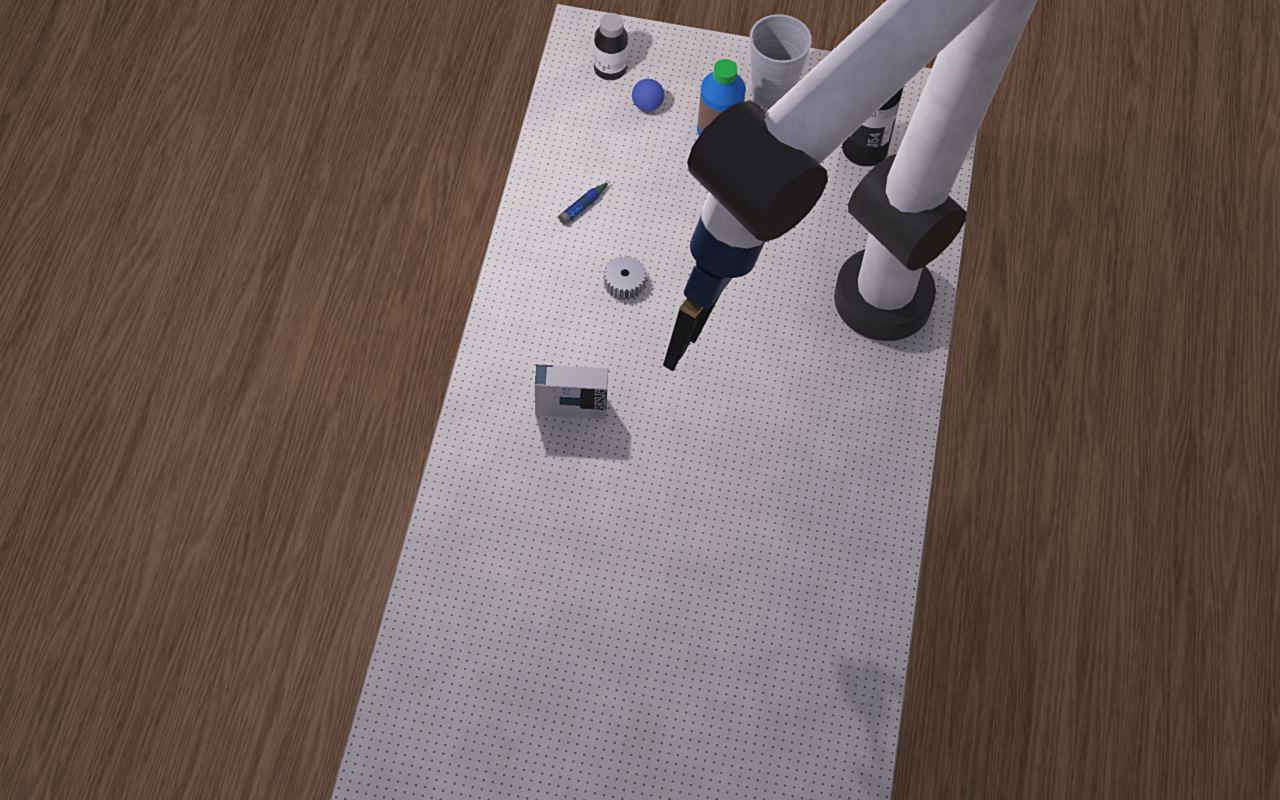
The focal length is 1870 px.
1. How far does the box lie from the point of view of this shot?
Approx. 2.17 metres
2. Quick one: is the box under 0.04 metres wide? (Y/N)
N
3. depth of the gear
Approx. 2.30 metres
